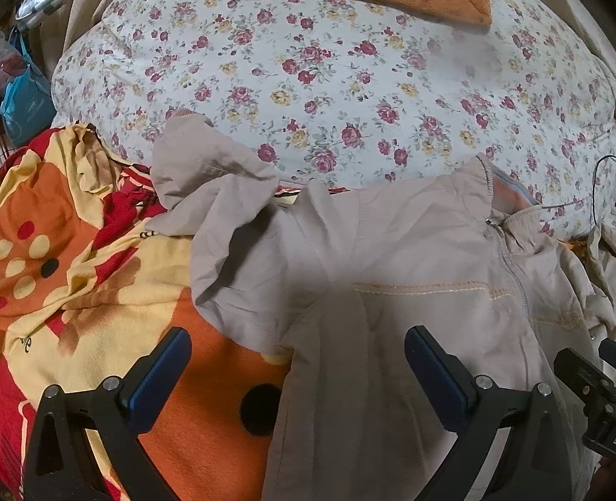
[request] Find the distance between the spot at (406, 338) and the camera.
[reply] Maybe 0.104 m.
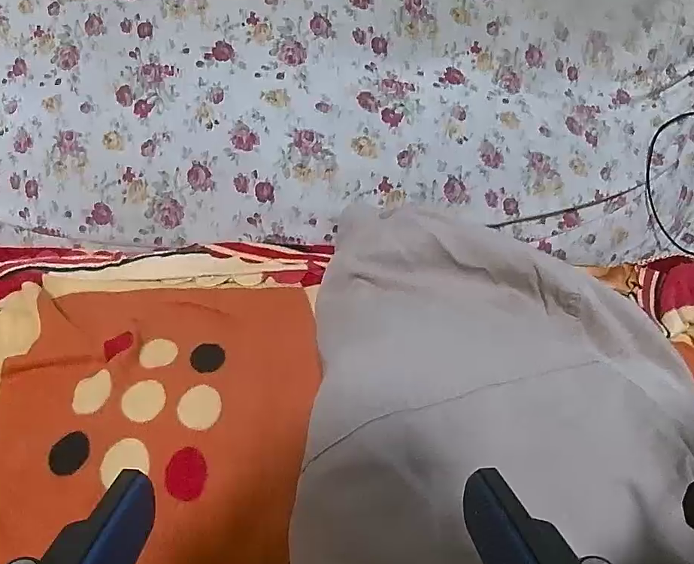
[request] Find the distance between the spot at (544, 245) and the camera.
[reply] Maybe 0.500 m.
